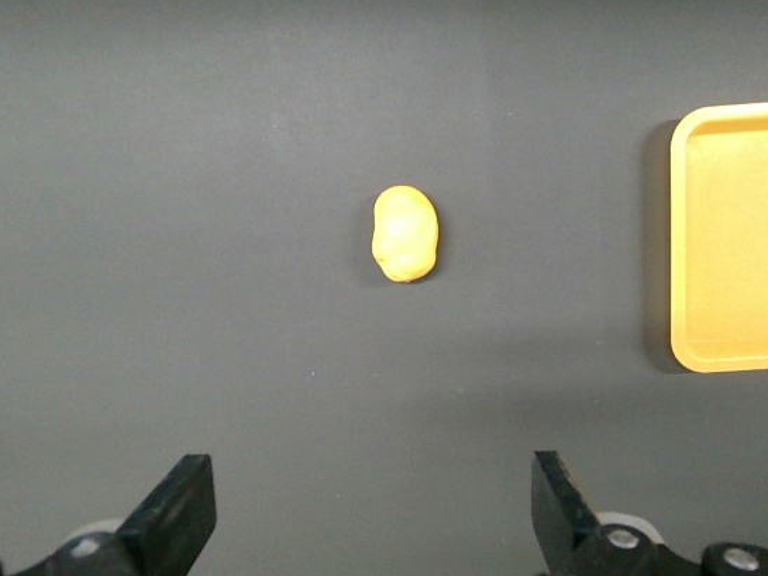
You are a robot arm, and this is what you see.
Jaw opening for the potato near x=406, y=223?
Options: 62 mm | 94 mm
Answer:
62 mm
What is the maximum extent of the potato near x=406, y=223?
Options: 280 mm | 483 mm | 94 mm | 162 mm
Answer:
94 mm
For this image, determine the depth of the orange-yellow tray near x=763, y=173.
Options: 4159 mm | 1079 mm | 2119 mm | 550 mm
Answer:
550 mm
